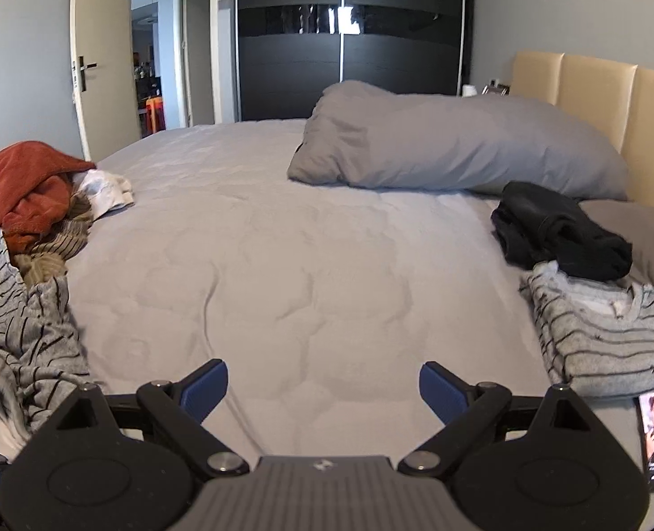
[INFO] closer: pixel (388, 374) or pixel (302, 106): pixel (388, 374)
[INFO] pixel (608, 266) distance from lens: 0.410 m
[INFO] depth of pixel (345, 326): 0.387 m
